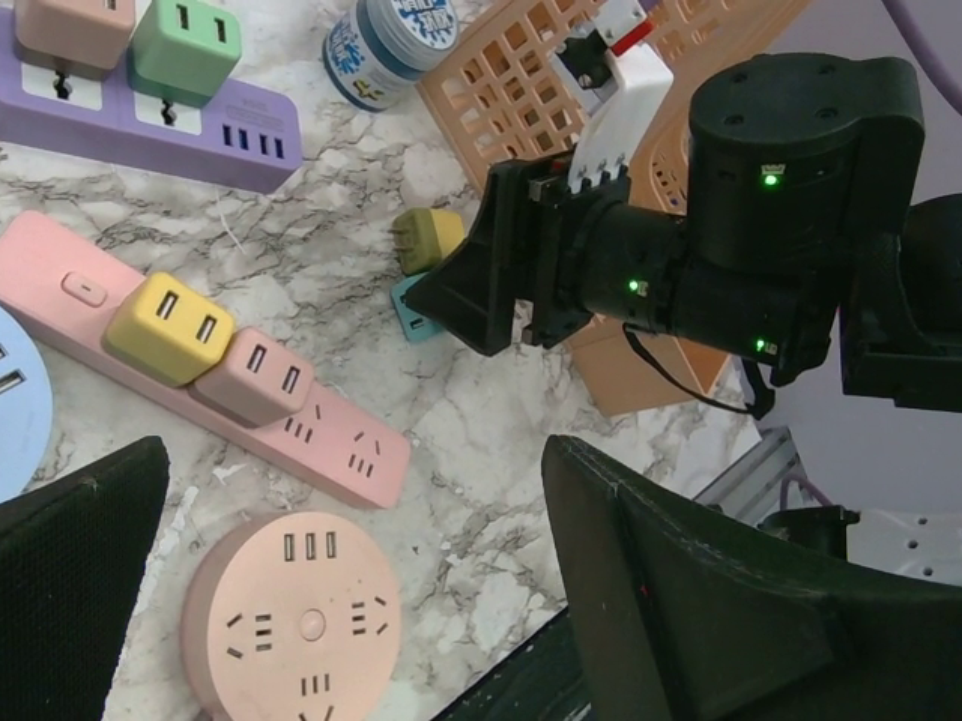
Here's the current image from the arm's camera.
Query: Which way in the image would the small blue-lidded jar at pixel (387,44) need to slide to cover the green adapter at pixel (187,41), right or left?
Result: left
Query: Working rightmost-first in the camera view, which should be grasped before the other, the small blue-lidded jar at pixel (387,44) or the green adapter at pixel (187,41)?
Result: the small blue-lidded jar
